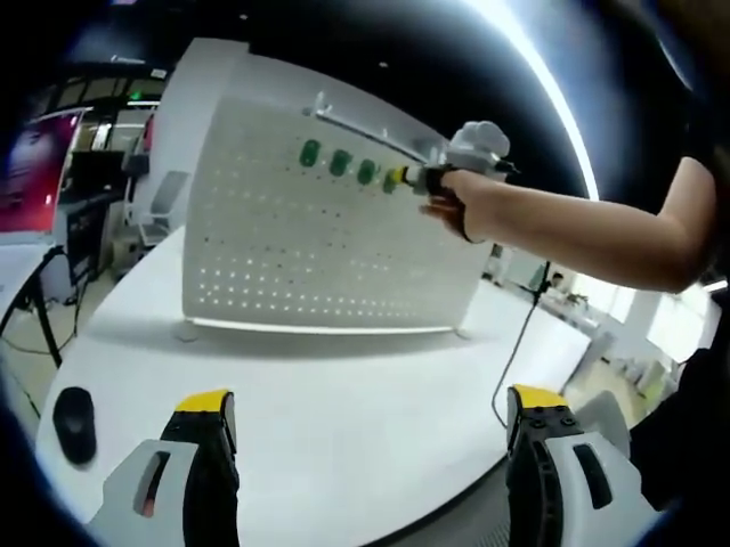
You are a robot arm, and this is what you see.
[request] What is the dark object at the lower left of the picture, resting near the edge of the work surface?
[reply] It is a black computer mouse.
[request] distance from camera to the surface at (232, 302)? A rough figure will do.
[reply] The distance from the camera to the surface at (232, 302) comes out to 36cm.
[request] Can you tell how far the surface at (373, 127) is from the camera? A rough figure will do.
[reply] The surface at (373, 127) sits 265cm from the camera.
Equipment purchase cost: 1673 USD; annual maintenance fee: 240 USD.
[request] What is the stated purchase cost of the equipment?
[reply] 1673 USD
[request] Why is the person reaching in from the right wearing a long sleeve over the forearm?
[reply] The forearm is actually bare.
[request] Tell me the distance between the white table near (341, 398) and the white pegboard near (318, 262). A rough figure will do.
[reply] The white pegboard near (318, 262) lies at a distance from the white table near (341, 398) of about 23cm.
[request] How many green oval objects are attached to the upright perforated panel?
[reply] There are four green oval objects on the panel.
